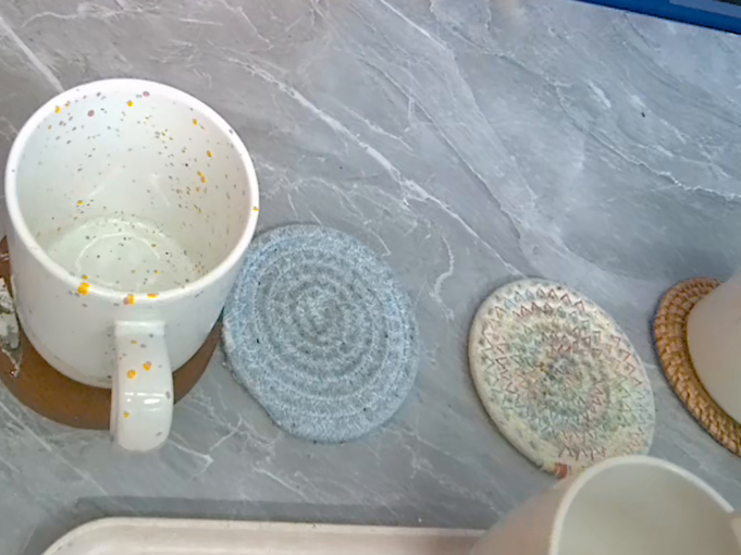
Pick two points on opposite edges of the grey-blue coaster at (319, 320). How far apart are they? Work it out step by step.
Actual span ~ 10.5 cm
Opposite edges: (283, 429), (361, 243)
Span in pixels = sqrt((361 - 283)**2 + (429 - 243)**2) = 202 px
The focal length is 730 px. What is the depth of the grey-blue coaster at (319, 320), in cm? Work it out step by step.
Depth = focal length * actual span / span in pixels = 730 * 10.5 / 202 = 37.9 cm
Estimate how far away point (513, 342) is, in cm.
39.1
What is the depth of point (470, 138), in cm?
47.9
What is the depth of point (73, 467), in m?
0.307
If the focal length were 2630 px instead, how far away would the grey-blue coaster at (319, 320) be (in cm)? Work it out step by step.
Depth = focal length * actual span / span in pixels = 2630 * 10.5 / 202 = 136.7 cm
